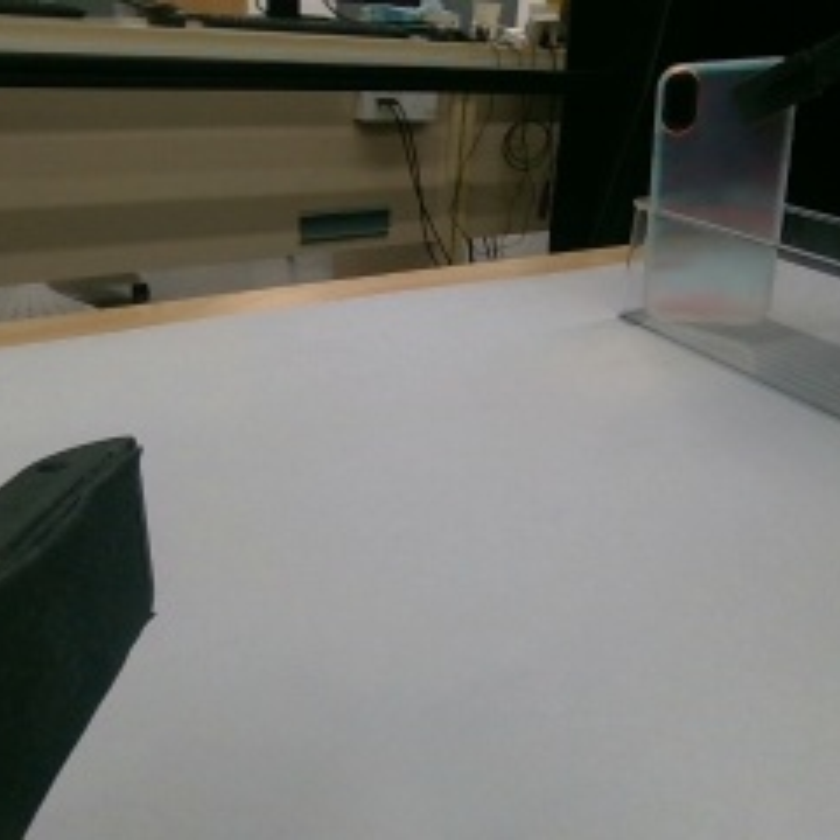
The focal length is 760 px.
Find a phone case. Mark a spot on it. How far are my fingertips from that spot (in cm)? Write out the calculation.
Where the fingertips would meet: at (481, 470), depth: about 11.4 cm
Phone case: at (719, 190), depth: about 43.8 cm
Ahead = object depth - fingertip depth = 43.8 - 11.4 = 32.4 cm
Right of the fingertips: about 16.5 cm
Down from the fingertips: about -14.0 cm
Total distance = sqrt(ahead^2 + right^2 + down^2) = sqrt(32.4^2 + 16.5^2 + (-14.0)^2) = 39.0 cm
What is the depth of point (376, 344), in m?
0.422
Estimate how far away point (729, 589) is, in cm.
25.2
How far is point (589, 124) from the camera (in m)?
1.484
